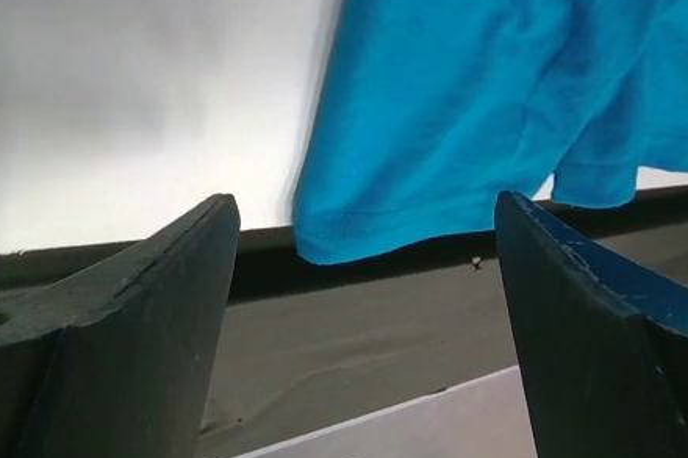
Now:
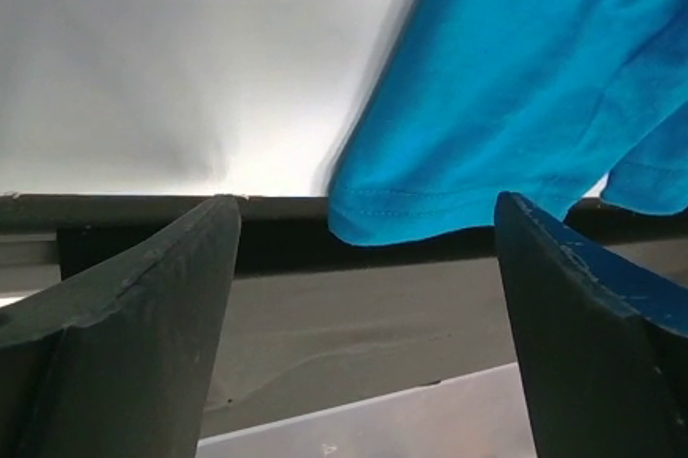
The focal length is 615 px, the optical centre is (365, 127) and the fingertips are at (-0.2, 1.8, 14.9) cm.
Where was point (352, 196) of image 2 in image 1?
[311, 221]
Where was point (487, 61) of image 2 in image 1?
[406, 92]
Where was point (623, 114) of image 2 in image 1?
[549, 123]
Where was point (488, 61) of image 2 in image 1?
[408, 92]
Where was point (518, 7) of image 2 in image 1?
[424, 44]
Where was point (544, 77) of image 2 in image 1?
[464, 100]
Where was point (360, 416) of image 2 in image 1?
[373, 429]
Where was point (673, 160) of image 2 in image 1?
[608, 157]
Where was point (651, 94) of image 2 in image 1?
[568, 103]
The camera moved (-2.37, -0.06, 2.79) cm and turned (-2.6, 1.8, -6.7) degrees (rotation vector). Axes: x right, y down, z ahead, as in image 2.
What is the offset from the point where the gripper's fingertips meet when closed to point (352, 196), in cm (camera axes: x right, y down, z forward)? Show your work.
Same point in image 1: (311, 221)
Lens distortion: small
Without the rotation = (311, 221) rotated by (2.6, -1.8, 6.7) degrees = (283, 185)
Shift in x = 283 - 352 = -69 px
Pixels from centre = 283 - 365 = -82 px
Depth = (focal length * move right - pixels from centre * move ahead) / shift = (615 * (-2.37) - (-82) * 2.79) / (-69) = (-1457.55 - (-228.78)) / (-69) = -1228.77 / (-69) = 17.8 cm
Right of the camera = (x - centre x) * depth / focal length = (352 - 365) * 17.8 / 615 = -0.4 cm
Down from the camera = (y - centre y) * depth / focal length = (196 - 127) * 17.8 / 615 = 2.0 cm
Offset = (right, down, depth) - fingertips = (-0.4, 2.0, 17.8) - (-0.2, 1.8, 14.9) = (-0.2, 0.2, 2.9) cm
Between the fingers? no
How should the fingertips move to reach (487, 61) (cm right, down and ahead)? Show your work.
Same point in image 1: (406, 92)
Lens distortion: small
Without the rotation = (406, 92) rotated by (2.6, -1.8, 6.7) degrees = (392, 68)
Shift in x = 392 - 487 = -95 px
Pixels from centre = 392 - 365 = 27 px
Depth = (focal length * move right - pixels from centre * move ahead) / shift = (615 * (-2.37) - 27 * 2.79) / (-95) = (-1457.55 - 75.33) / (-95) = -1532.88 / (-95) = 16.1 cm
Right of the camera = (x - centre x) * depth / focal length = (487 - 365) * 16.1 / 615 = 3.2 cm
Down from the camera = (y - centre y) * depth / focal length = (61 - 127) * 16.1 / 615 = -1.7 cm
Offset = (right, down, depth) - fingertips = (3.2, -1.7, 16.1) - (-0.2, 1.8, 14.9) = (3.4, -3.5, 1.2) cm
Between the fingers? no
